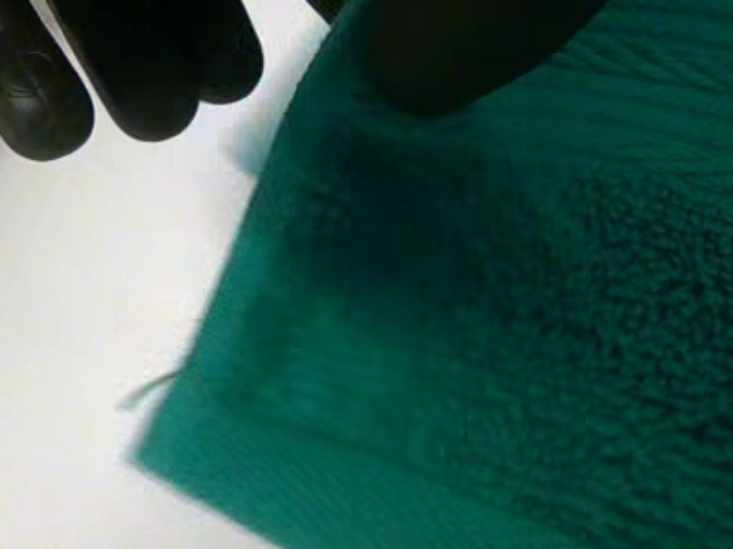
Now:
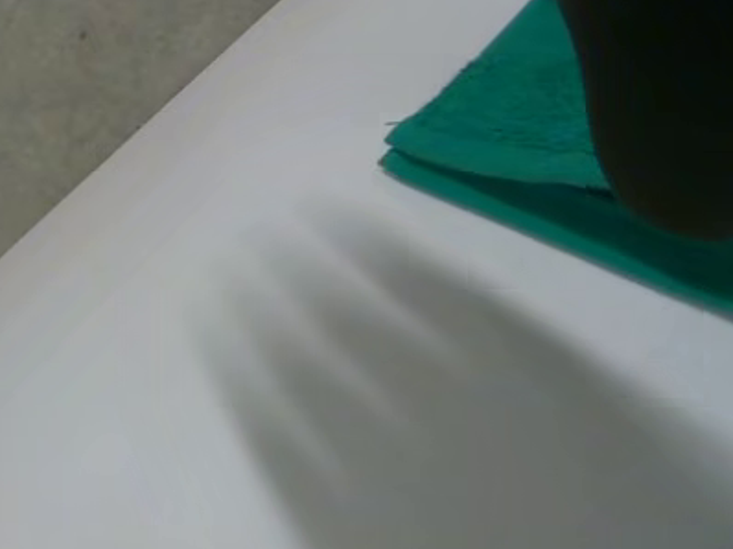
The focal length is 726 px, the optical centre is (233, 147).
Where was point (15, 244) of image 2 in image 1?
out of view
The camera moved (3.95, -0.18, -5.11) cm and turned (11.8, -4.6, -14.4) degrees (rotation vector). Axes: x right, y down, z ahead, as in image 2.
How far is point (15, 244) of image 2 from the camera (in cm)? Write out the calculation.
Match in image 1: out of view, so can't triangulate
Estimated depth ≈ 68.1 cm
